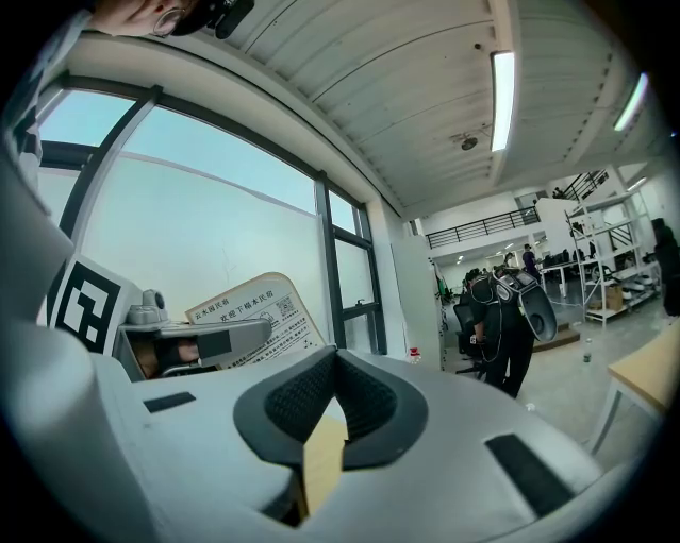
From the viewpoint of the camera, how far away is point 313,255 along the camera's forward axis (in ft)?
4.487

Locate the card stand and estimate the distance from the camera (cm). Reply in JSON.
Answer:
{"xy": [255, 312], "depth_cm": 16.4}

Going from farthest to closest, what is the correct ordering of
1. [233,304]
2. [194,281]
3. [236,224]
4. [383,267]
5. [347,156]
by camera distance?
[383,267]
[347,156]
[236,224]
[194,281]
[233,304]

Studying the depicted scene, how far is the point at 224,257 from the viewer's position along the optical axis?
0.788m

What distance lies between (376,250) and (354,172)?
1.026 metres

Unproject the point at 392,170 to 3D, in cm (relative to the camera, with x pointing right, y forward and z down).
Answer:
(74.9, 201.7, -144.1)

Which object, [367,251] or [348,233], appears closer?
[348,233]

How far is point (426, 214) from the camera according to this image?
112.40 inches

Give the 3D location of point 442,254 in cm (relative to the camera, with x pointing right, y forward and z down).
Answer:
(458.1, 651.6, -75.4)

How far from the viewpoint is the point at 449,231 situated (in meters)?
6.282

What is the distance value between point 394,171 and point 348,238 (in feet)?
4.319

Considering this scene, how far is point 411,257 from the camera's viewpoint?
188.0 cm

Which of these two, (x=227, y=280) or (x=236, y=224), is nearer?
(x=227, y=280)

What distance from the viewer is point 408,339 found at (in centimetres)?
178.9

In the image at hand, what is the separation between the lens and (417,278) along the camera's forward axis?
1.813m

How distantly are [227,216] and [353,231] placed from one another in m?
1.631

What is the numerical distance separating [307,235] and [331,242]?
0.786ft

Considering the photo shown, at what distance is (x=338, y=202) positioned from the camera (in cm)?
201.3
